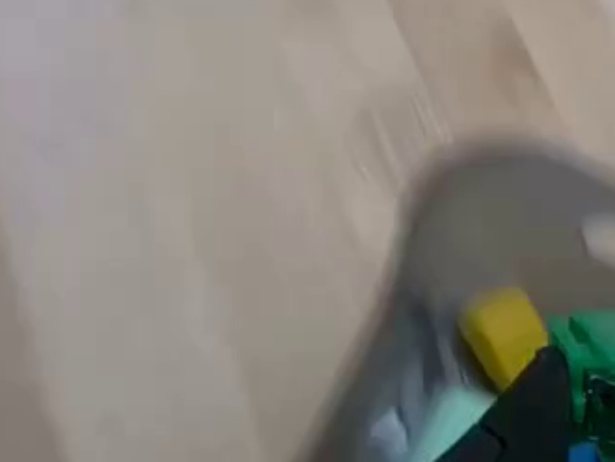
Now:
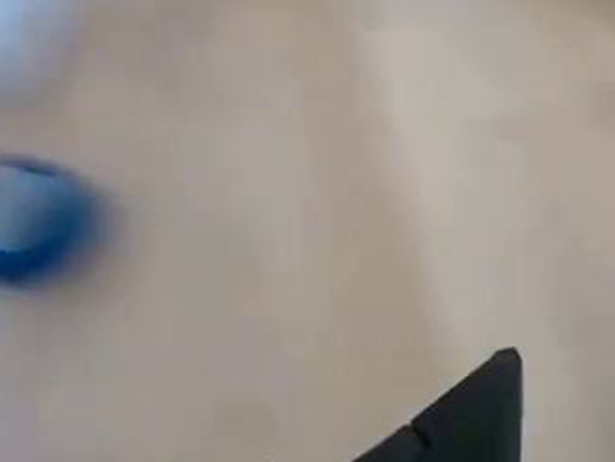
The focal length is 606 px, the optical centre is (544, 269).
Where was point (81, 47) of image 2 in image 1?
out of view
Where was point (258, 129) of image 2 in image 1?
out of view
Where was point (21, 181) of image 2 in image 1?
out of view
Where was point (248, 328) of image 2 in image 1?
out of view
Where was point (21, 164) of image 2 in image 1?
out of view
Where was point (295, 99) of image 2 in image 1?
out of view
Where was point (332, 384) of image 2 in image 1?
out of view
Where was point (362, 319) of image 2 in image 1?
out of view
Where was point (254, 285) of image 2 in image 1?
out of view
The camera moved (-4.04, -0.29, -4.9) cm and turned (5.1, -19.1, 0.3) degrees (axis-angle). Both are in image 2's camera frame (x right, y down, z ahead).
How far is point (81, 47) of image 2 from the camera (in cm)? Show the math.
Same point in image 1: out of view, so can't triangulate
Estimated depth ~ 36.5 cm
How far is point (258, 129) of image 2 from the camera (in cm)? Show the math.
Same point in image 1: out of view, so can't triangulate
Estimated depth ~ 32.6 cm
